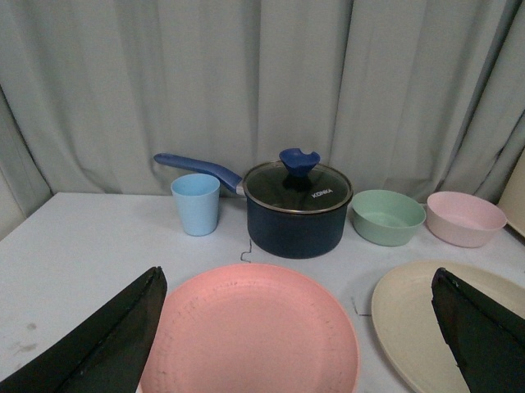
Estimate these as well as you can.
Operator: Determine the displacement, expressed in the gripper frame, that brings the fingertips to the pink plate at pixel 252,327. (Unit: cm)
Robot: left: 2.0 centimetres / down: 25.6 centimetres / forward: 18.4 centimetres
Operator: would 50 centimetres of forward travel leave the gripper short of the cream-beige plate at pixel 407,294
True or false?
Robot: false
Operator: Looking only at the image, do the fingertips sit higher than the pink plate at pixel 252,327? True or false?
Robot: true
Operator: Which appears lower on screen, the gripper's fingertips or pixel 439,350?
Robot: pixel 439,350
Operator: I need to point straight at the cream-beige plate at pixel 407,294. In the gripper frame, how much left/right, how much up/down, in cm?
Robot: right: 18.3 centimetres / down: 25.2 centimetres
